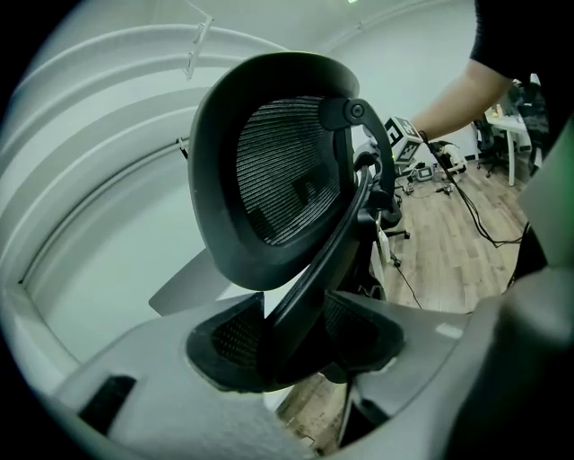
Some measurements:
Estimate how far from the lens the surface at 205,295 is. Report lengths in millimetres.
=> 589 millimetres.
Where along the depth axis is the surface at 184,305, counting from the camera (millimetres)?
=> 511 millimetres.
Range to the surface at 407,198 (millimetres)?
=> 1608 millimetres.
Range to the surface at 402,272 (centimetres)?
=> 89.8 centimetres.
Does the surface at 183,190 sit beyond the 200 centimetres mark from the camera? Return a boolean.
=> False
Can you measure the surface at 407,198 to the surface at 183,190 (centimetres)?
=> 262.9 centimetres.
